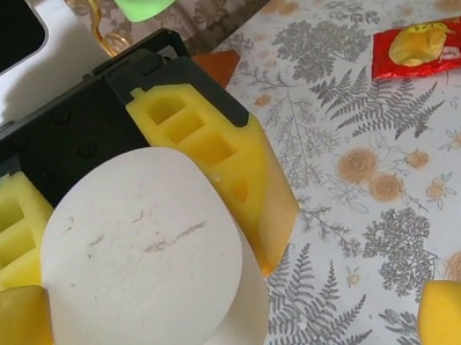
After a pan to centre the red snack packet near [427, 48] that goes twice as far as needed, on which side of centre does the red snack packet near [427, 48] end up, left or right?
left
Would the red snack packet near [427, 48] sit on the right once the photo is rotated through 180 degrees?
no
